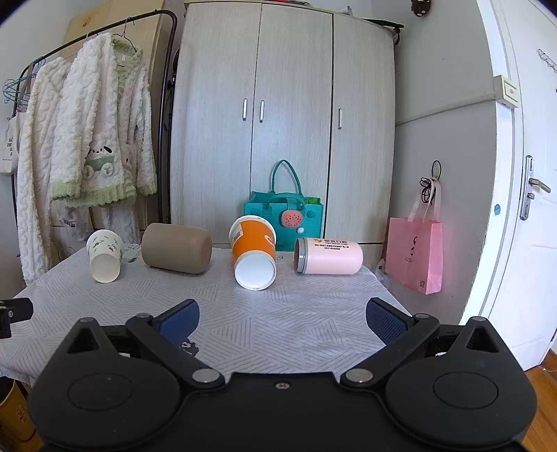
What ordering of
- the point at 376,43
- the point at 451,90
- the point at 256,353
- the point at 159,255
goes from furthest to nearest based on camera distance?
the point at 376,43
the point at 451,90
the point at 159,255
the point at 256,353

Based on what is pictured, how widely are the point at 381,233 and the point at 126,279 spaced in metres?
1.190

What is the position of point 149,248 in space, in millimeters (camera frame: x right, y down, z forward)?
(-208, 10, 372)

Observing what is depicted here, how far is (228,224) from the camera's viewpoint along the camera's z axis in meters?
1.113

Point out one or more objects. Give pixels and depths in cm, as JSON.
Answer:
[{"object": "orange cup", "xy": [253, 251], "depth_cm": 35.7}]

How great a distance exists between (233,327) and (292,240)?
0.710m

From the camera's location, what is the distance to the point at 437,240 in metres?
0.785

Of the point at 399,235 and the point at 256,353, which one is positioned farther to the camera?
the point at 399,235

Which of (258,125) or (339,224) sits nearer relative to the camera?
(258,125)

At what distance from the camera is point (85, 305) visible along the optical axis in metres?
0.264

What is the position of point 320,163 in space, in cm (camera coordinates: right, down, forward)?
(17.2, -35.1, 110.4)

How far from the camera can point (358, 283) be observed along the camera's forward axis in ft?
1.350

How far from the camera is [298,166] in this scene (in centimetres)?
109.1

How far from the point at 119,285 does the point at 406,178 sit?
118.0cm

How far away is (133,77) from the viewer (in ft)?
2.394

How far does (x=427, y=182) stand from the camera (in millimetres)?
861

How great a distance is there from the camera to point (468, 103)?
0.617 metres

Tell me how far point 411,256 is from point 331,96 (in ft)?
2.538
